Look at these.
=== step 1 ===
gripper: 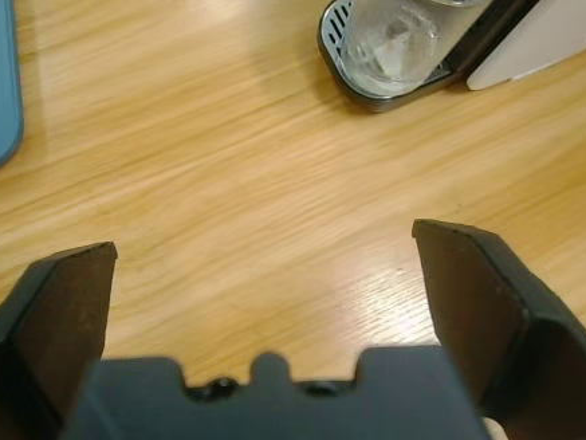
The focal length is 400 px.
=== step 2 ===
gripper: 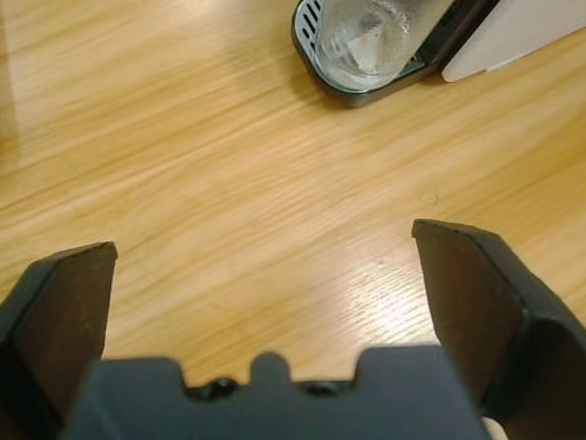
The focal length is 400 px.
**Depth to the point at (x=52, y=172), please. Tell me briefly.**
26.0 centimeters.

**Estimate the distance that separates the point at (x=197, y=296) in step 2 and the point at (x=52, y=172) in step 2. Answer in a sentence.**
I get 12.8 centimeters.

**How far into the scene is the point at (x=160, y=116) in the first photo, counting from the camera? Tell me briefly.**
Depth: 28.6 centimeters.

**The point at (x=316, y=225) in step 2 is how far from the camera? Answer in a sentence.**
The camera is 28.3 centimeters from the point at (x=316, y=225) in step 2.

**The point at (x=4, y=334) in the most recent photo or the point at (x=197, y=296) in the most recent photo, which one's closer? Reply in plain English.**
The point at (x=4, y=334) in the most recent photo, it seems.

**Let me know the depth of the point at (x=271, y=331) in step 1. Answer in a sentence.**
The point at (x=271, y=331) in step 1 sits about 25.7 centimeters away.

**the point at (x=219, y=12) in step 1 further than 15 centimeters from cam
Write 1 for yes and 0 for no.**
1

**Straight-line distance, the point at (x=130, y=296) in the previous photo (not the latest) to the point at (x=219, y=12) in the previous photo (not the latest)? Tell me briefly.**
Around 22.0 centimeters, point to point.

